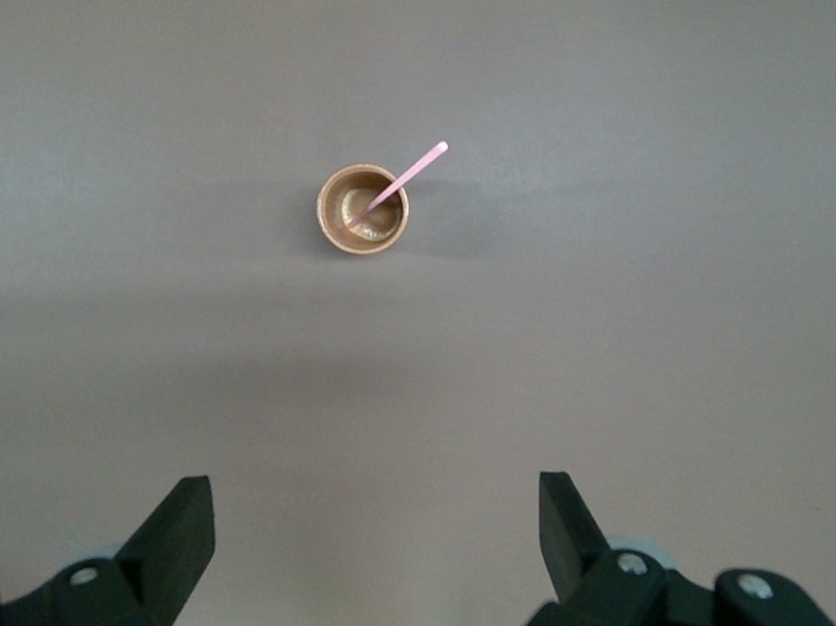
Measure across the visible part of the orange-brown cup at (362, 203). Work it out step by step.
True span ≈ 8.4 cm
Opposite edges: (362, 164), (362, 253)
Span in pixels = 253 − 164 = 89 px
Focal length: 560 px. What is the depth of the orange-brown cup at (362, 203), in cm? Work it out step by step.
Depth = focal length × true span / span in pixels = 560 × 8.4 / 89 = 52.9 cm
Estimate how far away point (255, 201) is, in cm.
62.7
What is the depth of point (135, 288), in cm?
63.9
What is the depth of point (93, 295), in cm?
64.1
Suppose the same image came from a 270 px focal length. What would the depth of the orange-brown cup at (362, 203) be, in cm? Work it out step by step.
Depth = focal length × true span / span in pixels = 270 × 8.4 / 89 = 25.5 cm
